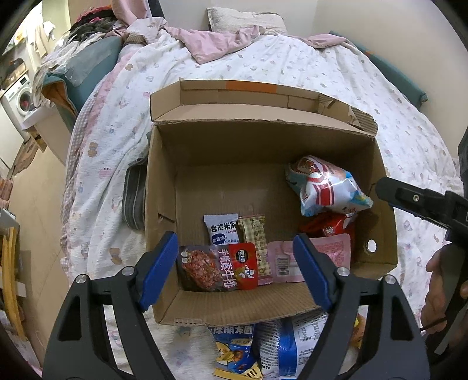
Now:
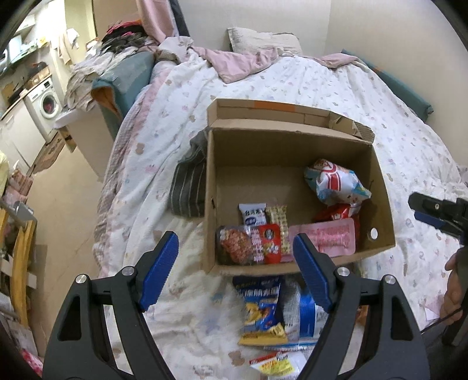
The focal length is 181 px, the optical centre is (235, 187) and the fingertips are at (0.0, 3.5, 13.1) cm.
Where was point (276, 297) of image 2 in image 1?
[250, 338]
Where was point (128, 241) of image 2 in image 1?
[88, 260]
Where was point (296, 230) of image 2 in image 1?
[277, 247]
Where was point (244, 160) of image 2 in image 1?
[208, 157]
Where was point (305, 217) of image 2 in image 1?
[288, 230]
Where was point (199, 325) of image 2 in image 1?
[168, 358]
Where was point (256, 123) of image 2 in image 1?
[227, 110]
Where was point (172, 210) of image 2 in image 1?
[127, 224]
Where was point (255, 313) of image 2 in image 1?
[227, 354]
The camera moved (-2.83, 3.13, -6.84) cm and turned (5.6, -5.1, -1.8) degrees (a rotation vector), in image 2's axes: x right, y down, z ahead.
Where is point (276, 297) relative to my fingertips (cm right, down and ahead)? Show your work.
In image 1: (250, 338)
Lens distortion: too large to triangulate
Depth by eye ≈ 18.3 cm
Right of the camera ≈ 4.9 cm
Down from the camera ≈ 13.2 cm
Offset = (right, down, depth) - fingertips = (4.9, 13.2, 18.3) - (0.0, 3.5, 13.1) = (4.9, 9.7, 5.2) cm
Between the fingers? no
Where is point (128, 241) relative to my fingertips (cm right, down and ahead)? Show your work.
In image 1: (88, 260)
Lens distortion: too large to triangulate
Depth by eye ≈ 27.5 cm
Right of the camera ≈ -19.2 cm
Down from the camera ≈ 9.7 cm
Offset = (right, down, depth) - fingertips = (-19.2, 9.7, 27.5) - (0.0, 3.5, 13.1) = (-19.2, 6.2, 14.4) cm
Between the fingers? no
